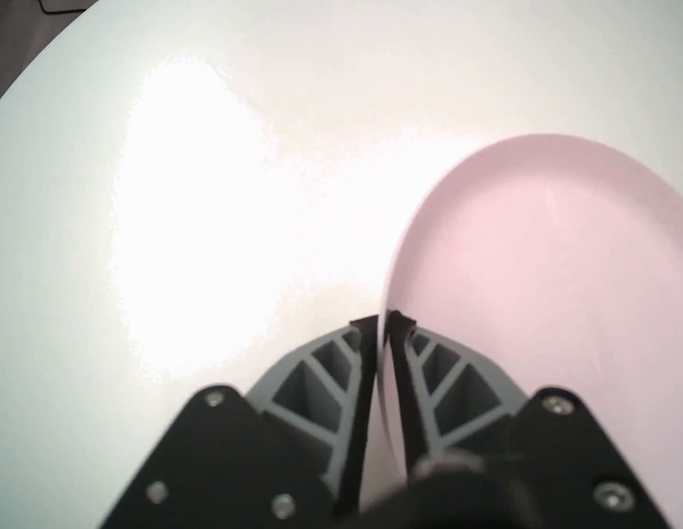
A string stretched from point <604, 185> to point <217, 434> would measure 185 mm.
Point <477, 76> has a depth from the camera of 192 mm.
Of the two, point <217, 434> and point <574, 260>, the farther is point <574, 260>.
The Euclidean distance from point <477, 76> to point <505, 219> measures 92 mm.
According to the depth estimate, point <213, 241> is 147 mm from the camera.
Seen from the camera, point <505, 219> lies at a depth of 157 mm.
